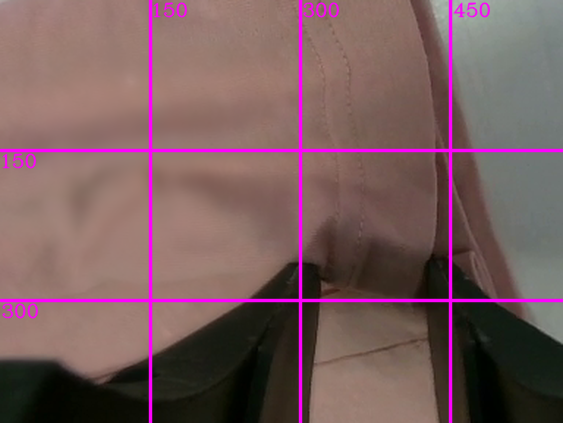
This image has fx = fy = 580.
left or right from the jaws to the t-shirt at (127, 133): left
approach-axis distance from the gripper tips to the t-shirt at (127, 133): 27 mm
